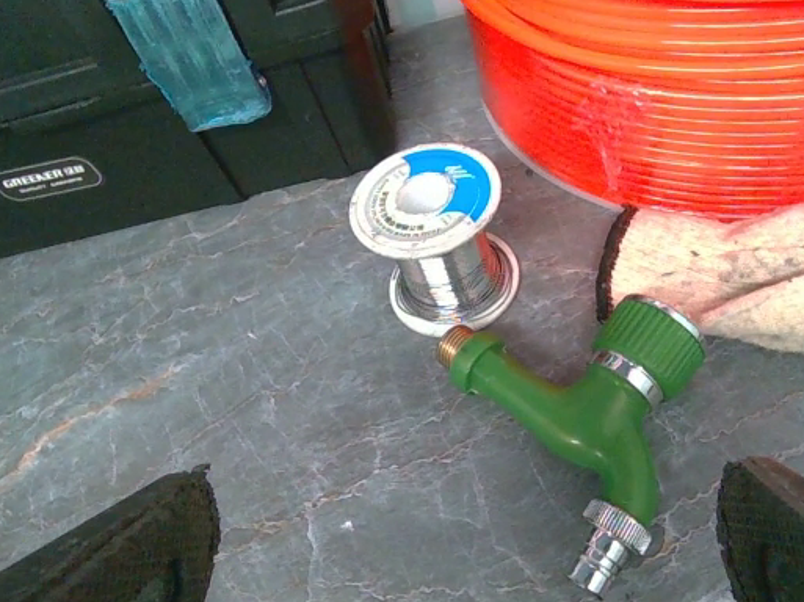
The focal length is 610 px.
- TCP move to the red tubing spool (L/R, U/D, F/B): right 4.1 inches, up 1.2 inches, forward 6.6 inches
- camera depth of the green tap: 8.7 inches
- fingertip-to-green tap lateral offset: right 2.8 inches
